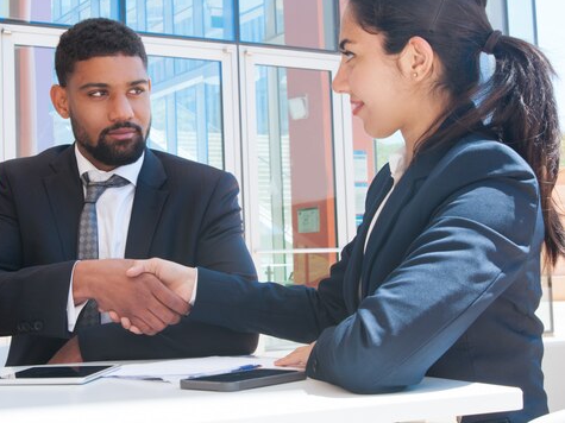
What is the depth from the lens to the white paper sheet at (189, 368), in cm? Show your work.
Edges: (105, 376), (271, 364)
True size parallel to the image plane ≈ 30.1 cm
Size in the image = √((271 - 105)² + (376 - 364)²) = 166 px
Focal length ≈ 900 px
Distance = focal length × true size / size in the image = 900 × 30.1 / 166 = 163.2 cm
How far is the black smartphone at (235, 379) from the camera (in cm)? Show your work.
Edges: (181, 389), (303, 371)
True size parallel to the image plane ≈ 18.4 cm
Size in the image = √((303 - 181)² + (389 - 371)²) = 123 px
Distance = focal length × true size / size in the image = 900 × 18.4 / 123 = 134.6 cm
